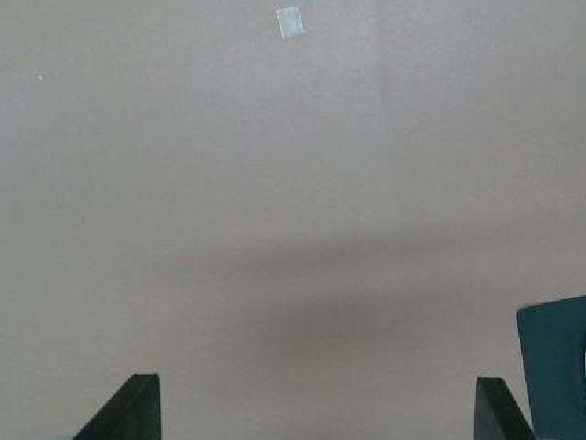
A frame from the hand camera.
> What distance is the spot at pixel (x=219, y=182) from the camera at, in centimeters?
60.5 cm
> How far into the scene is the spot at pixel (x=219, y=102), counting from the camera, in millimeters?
589 mm
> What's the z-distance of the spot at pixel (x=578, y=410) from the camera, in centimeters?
60.4 cm
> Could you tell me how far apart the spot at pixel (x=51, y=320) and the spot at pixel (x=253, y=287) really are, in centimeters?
23.8 cm
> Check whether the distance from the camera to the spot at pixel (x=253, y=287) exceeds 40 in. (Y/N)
N
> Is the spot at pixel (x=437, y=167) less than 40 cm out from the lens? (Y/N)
N
